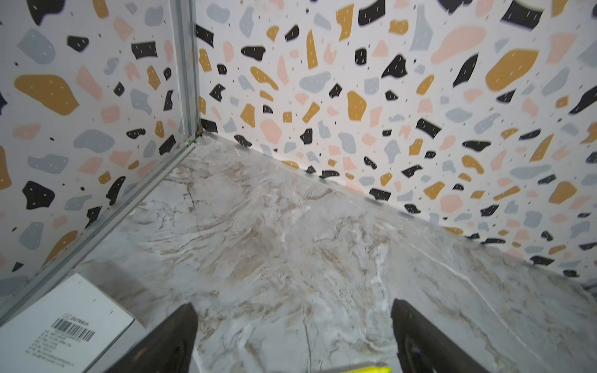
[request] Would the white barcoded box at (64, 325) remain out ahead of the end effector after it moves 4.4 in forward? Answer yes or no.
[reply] No.
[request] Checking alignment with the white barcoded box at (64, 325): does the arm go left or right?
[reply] Left.
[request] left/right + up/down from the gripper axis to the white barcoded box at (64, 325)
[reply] 9.2 in left, 4.7 in down.
